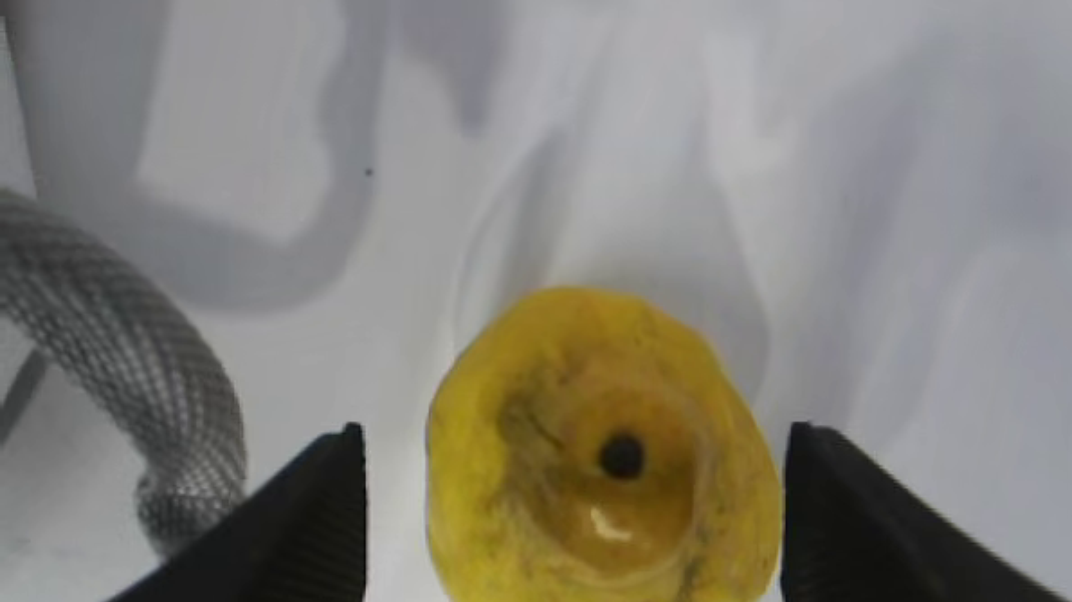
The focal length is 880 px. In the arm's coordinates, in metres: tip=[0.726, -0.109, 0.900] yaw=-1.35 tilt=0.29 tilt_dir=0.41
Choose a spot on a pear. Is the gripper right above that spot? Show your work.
Pear: pixel (604, 480)
Where the gripper would land: (574, 462)
Offset right in the picture: about 0.004 m
Offset up in the picture: about -0.003 m
Picture right, in the arm's axes = (cos(yaw), sin(yaw)) = (cos(-1.35), sin(-1.35)) = (0.219, -0.976)
Picture up, in the arm's axes = (-sin(yaw), cos(yaw)) = (0.976, 0.219)
Move = offset right * picture right + offset up * picture up = 0.004 * (0.219, -0.976) + (-0.003) * (0.976, 0.219) = (-0.002, -0.005) m
Goal = tip + move = (0.726, -0.109) + (-0.002, -0.005) = (0.724, -0.114) m
Distance to move = sqrt((-0.002)^2 + (-0.005)^2) = 0.005 m
Lined up (within 0.02 m)? 0.005 < 0.02, so yes
